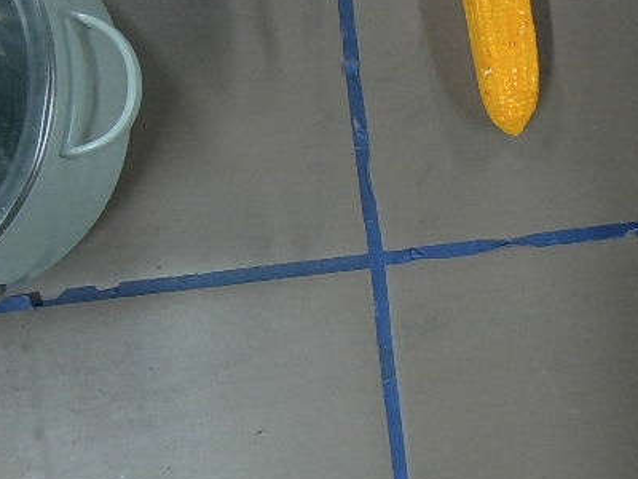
the surface at 42,56 distance from lens = 39 centimeters.
depth at the surface at 345,273 = 50 centimeters.
depth to the surface at 332,16 = 49 centimeters.
the surface at 319,468 depth (from camera) = 51 centimeters.
range to the surface at 114,267 = 51 centimeters.
